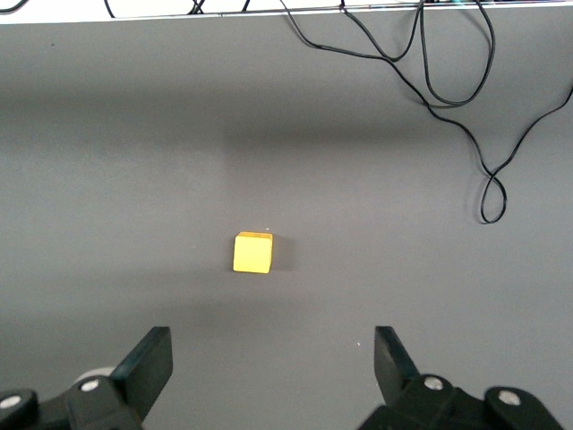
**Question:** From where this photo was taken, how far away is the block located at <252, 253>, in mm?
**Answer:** 489

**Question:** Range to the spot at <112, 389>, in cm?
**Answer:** 10.6

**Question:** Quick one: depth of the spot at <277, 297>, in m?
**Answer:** 0.546

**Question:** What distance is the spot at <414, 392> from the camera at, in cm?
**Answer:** 10.2

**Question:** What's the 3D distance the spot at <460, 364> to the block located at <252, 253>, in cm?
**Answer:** 38.2

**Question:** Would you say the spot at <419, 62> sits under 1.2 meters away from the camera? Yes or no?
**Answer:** Yes.

